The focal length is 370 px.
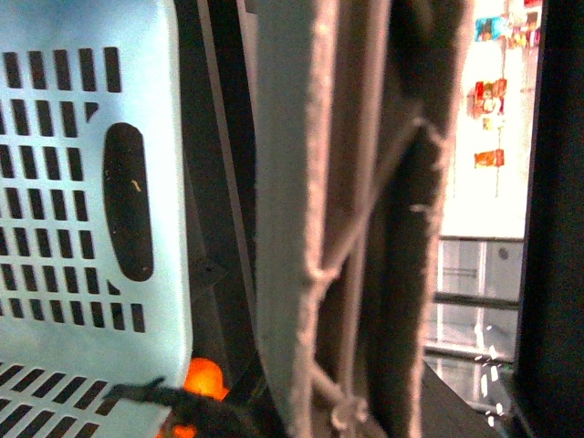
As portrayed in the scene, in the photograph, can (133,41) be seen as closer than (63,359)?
Yes

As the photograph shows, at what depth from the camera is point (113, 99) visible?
22.3cm

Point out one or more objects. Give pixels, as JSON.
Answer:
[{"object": "brown-grey handle", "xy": [356, 219]}]

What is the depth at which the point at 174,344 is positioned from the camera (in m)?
0.248

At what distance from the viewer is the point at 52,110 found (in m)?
0.236

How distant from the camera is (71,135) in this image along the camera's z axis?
238 mm

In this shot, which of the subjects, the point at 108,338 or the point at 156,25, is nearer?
the point at 156,25

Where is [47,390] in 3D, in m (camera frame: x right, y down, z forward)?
(-0.168, 0.114, 0.249)

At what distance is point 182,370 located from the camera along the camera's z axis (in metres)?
0.248

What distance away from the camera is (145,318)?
0.825ft

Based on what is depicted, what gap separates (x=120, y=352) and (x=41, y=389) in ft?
0.183

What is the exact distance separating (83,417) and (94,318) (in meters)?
0.065

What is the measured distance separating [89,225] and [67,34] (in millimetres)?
121

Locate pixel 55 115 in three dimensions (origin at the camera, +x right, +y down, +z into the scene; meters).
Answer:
(-0.155, -0.071, 0.237)

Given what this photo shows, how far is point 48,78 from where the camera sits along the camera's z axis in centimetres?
23.1

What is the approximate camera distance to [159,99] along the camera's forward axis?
0.709ft

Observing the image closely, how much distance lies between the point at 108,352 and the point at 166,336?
5.1cm
